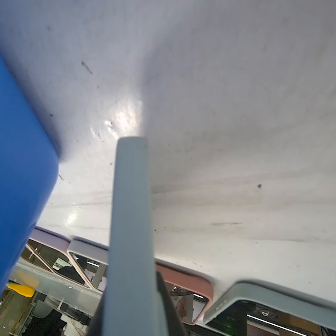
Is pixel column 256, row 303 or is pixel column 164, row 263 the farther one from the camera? pixel column 164, row 263
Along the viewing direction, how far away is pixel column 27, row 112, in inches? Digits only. 3.2
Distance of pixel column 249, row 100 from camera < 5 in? yes
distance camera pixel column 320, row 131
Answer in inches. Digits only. 2.7
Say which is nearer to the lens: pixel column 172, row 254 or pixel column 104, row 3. pixel column 104, row 3
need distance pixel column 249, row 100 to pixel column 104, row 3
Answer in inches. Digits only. 2.0
